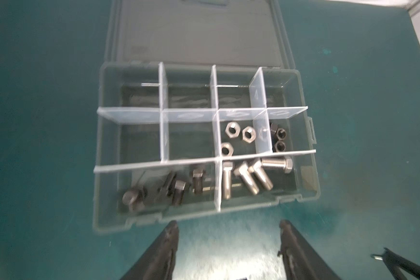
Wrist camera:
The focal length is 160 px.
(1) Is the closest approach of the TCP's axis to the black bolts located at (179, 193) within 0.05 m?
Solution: no
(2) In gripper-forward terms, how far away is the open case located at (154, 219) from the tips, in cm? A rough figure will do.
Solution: 7 cm
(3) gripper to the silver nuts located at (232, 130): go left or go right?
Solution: right
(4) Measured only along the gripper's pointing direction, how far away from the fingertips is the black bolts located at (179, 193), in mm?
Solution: 114 mm
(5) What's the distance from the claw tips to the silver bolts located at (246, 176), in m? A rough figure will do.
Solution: 0.16 m
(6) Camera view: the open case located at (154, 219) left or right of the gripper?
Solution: left
